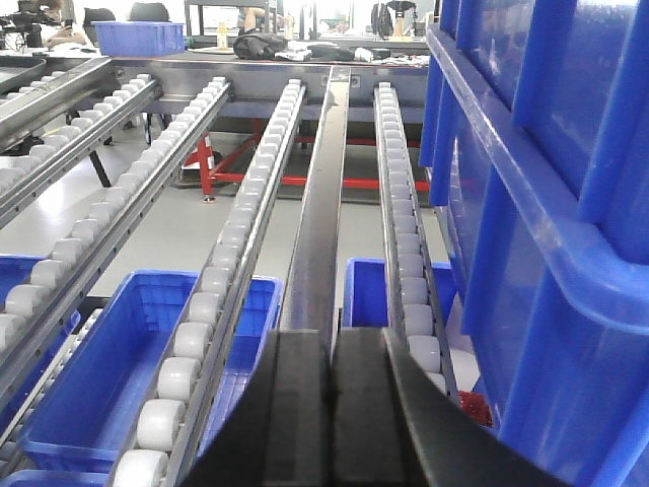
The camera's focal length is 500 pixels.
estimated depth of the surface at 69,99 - 90.0 centimeters.
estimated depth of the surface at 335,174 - 63.7 centimeters.
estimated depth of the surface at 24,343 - 39.6 centimeters.
